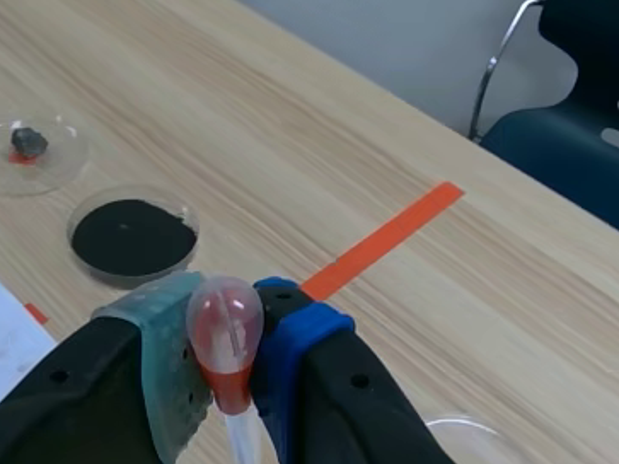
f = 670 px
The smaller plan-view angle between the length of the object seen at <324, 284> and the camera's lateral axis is 46 deg.
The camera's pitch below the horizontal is 45 deg.
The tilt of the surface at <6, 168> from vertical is 90 deg.
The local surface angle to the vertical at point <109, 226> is 87 deg.
